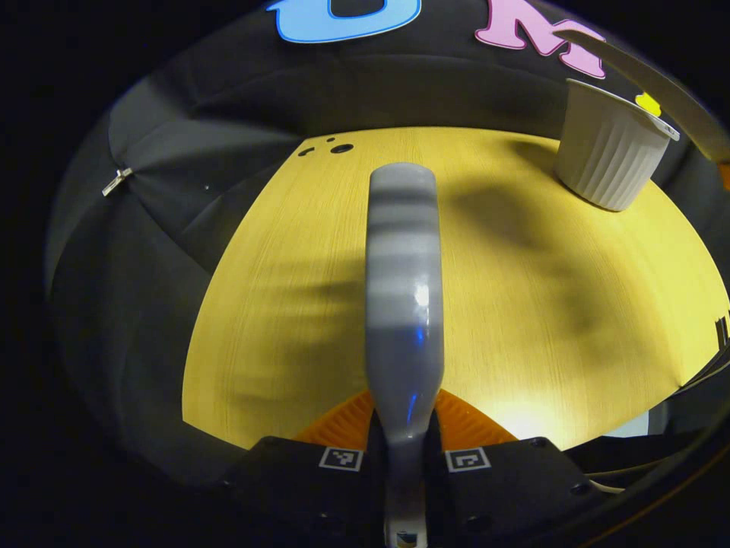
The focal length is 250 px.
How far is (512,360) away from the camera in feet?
0.542

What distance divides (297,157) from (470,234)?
420 millimetres

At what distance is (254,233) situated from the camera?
33.1 cm

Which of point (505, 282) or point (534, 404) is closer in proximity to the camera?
point (534, 404)

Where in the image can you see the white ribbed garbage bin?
(608, 152)

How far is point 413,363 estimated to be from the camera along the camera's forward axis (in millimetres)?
92

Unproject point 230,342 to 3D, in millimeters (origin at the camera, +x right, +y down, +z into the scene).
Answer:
(-152, 82, 230)

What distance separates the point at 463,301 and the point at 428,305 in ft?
0.420

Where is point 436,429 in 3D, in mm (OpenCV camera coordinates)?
(27, 76, 81)

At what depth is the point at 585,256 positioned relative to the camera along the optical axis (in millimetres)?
200

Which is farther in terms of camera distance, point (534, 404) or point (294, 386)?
point (294, 386)

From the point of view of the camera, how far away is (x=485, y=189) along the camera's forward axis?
29.5cm

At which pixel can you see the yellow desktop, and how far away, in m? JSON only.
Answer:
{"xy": [285, 304], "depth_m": 0.244}

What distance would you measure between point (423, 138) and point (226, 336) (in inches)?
20.51

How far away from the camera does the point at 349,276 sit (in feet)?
0.823

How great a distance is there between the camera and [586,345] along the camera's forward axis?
5.82 inches

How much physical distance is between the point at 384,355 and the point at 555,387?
0.561ft

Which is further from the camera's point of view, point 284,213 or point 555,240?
point 284,213

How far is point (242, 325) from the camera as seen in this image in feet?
0.785

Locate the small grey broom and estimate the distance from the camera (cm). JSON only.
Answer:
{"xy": [404, 289], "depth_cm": 10.1}
